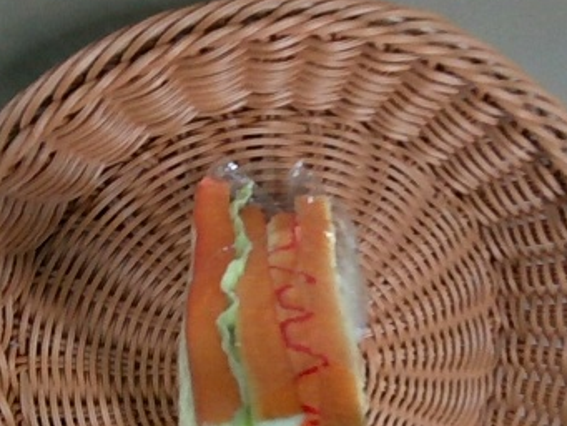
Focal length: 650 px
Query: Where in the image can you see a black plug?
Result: no black plug in this image
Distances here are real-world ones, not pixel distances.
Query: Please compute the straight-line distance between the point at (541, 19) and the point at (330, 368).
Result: 211 mm
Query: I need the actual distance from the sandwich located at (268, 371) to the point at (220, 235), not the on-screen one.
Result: 57 mm
